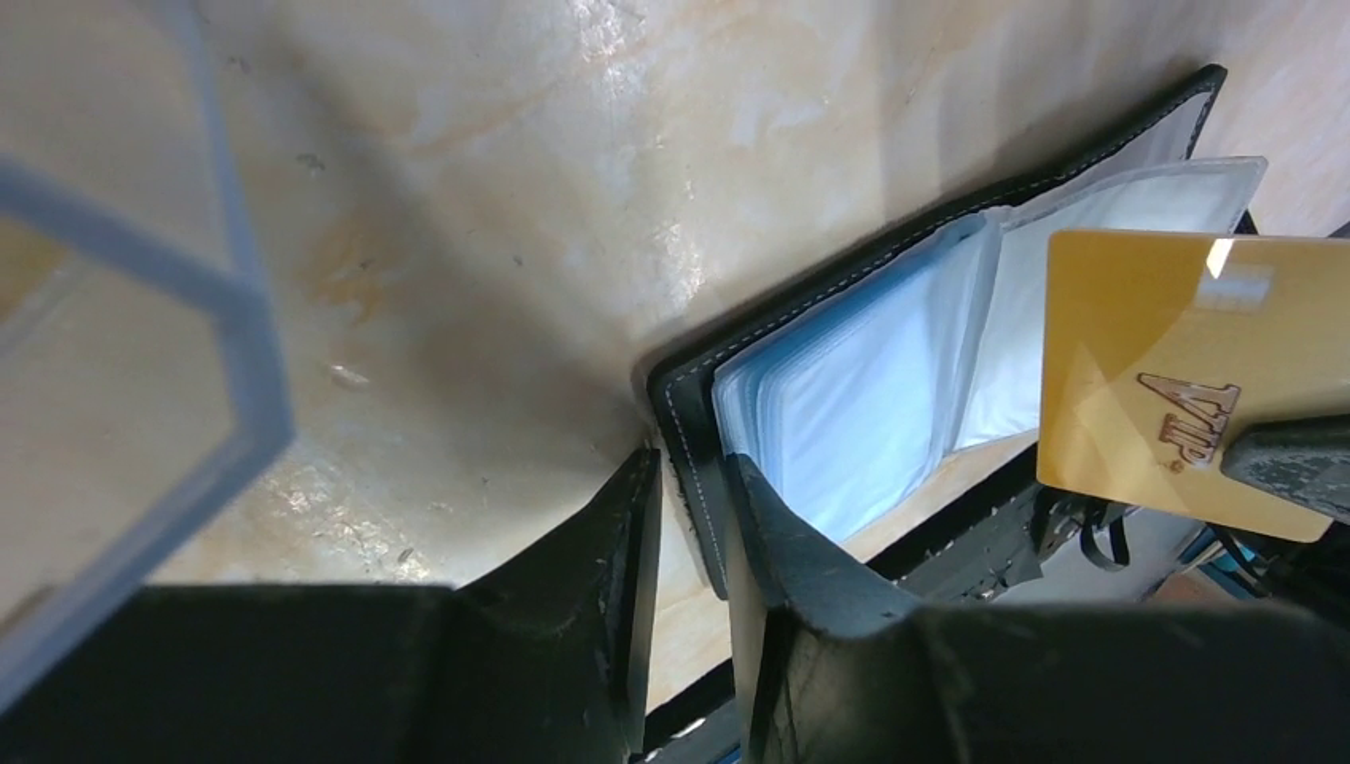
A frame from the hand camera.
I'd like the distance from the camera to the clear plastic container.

I'd say 0.086 meters.

